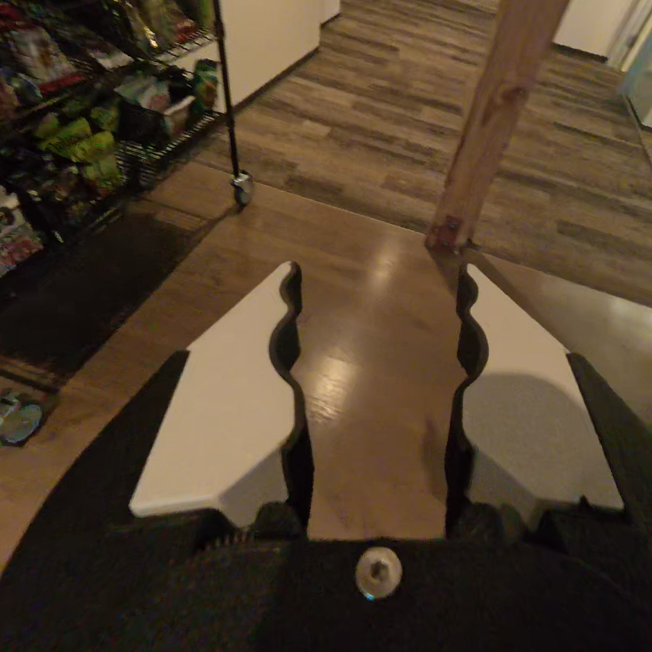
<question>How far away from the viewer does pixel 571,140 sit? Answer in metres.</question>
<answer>2.763 metres</answer>
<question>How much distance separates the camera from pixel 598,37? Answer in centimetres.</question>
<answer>405.8 centimetres</answer>
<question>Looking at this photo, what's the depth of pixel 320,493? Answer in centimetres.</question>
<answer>116.0 centimetres</answer>
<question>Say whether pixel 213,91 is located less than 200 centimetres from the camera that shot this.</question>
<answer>yep</answer>
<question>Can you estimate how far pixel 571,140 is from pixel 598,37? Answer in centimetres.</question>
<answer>269.7 centimetres</answer>
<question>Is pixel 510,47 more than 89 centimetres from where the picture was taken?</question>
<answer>yep</answer>
